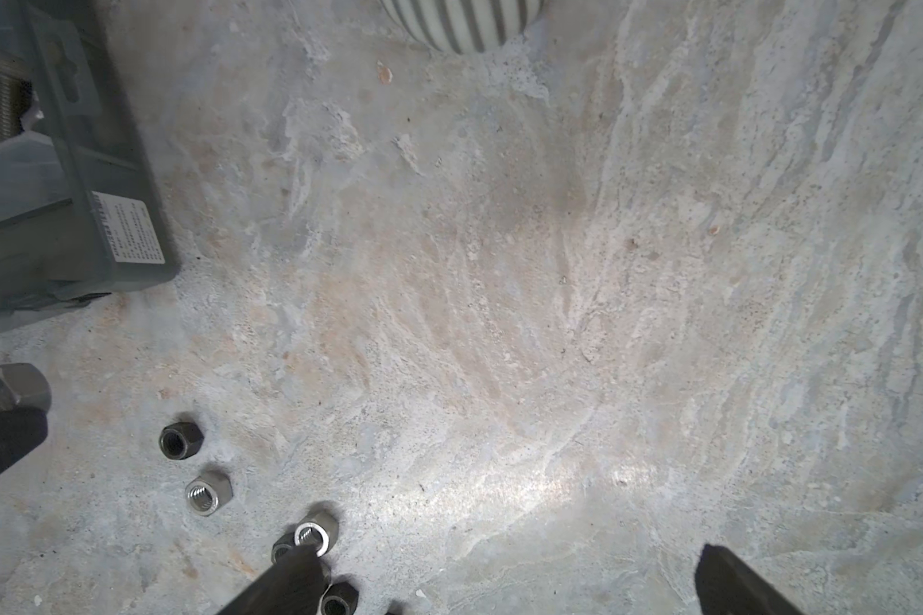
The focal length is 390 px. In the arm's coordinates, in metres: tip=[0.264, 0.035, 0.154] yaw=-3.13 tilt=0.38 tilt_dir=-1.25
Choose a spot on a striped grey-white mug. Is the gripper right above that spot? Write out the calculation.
Striped grey-white mug: pixel (462, 14)
Spot straight below the gripper: (531, 410)
Offset right in the image ≈ -0.027 m
Offset up in the image ≈ 0.175 m
Image right, in the arm's axes = (cos(yaw), sin(yaw)) = (cos(-3.13), sin(-3.13)) = (-1.000, -0.012)
Image up, in the arm's axes = (-sin(yaw), cos(yaw)) = (0.012, -1.000)
Move = offset right * image right + offset up * image up = -0.027 * (-1.000, -0.012) + 0.175 * (0.012, -1.000) = (0.029, -0.175) m
Goal = tip + move = (0.264, 0.035) + (0.029, -0.175) = (0.293, -0.140) m
Distance to move = sqrt(0.029^2 + (-0.175)^2) = 0.177 m
Lined up (within 0.02 m)? 0.177 >= 0.02, so no
